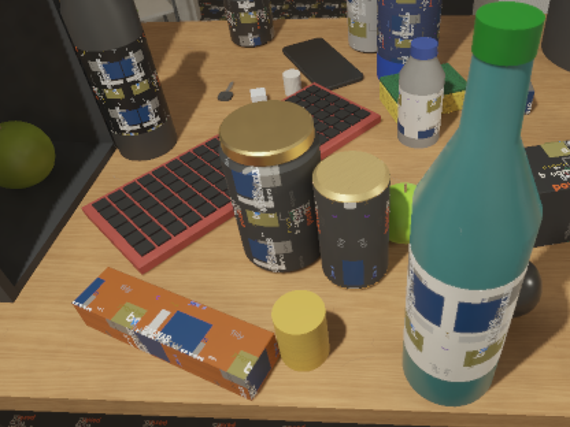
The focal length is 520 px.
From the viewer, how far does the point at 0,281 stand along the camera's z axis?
0.525 meters

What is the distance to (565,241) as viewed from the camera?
505 mm

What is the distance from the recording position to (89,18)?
0.562 m

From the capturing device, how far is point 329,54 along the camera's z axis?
828mm

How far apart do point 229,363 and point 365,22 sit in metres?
0.581

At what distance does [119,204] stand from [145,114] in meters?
0.118

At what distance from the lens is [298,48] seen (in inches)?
33.54

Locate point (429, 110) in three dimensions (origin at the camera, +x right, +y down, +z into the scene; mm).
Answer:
(171, -122, 605)

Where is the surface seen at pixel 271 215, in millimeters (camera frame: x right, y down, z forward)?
(-11, 2, 466)

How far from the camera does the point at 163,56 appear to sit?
895mm

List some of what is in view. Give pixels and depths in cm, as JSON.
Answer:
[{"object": "cylinder", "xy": [302, 330], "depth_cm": 40.9}, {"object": "keyboard", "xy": [199, 188], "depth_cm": 61.1}, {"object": "phone", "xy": [322, 63], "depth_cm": 80.8}, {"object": "bottle", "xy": [107, 36], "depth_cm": 57.7}]

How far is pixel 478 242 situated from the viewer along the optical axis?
10.89 inches

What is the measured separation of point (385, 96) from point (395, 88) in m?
0.021

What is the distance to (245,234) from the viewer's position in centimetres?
50.4

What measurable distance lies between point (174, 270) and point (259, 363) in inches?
6.49
